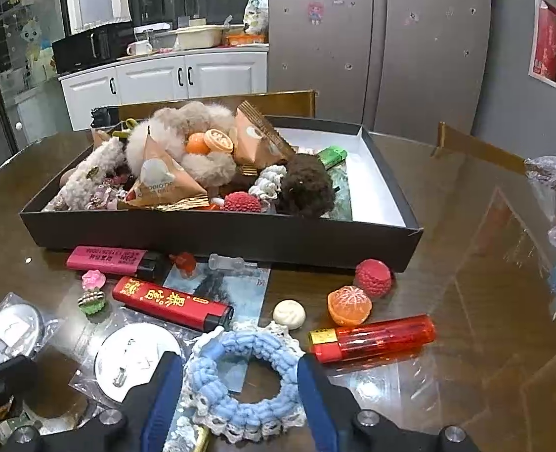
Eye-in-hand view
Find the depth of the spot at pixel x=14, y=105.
around 127.5 centimeters
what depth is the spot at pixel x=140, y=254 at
around 20.0 centimeters
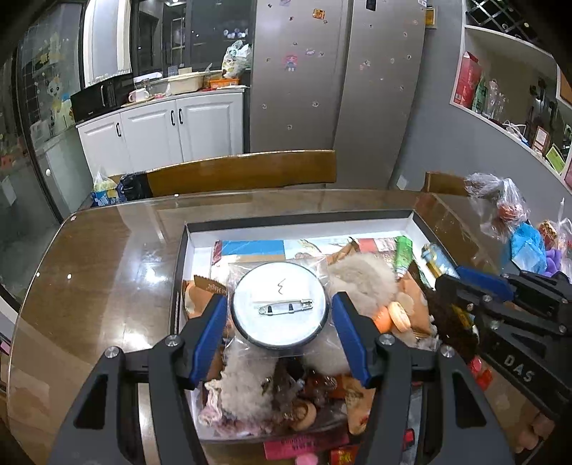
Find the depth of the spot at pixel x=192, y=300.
around 16.3 centimeters
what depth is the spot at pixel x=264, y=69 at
around 77.3 centimeters
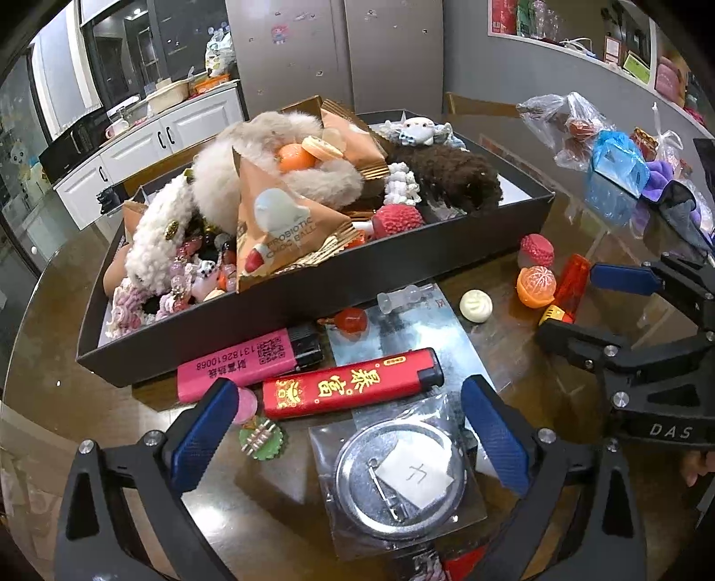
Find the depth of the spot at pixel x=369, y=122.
around 26.3 centimeters
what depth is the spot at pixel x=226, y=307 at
around 10.9 centimeters
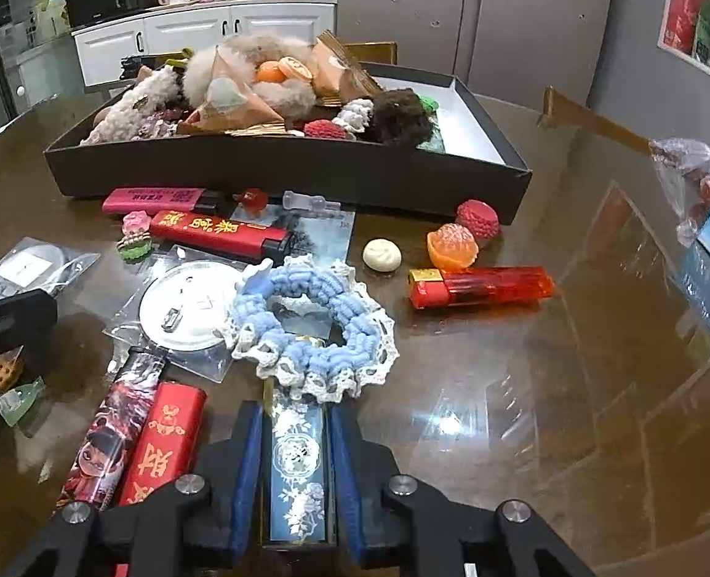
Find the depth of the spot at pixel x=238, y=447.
around 8.3 centimeters
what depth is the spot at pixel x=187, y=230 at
around 17.8 centimeters
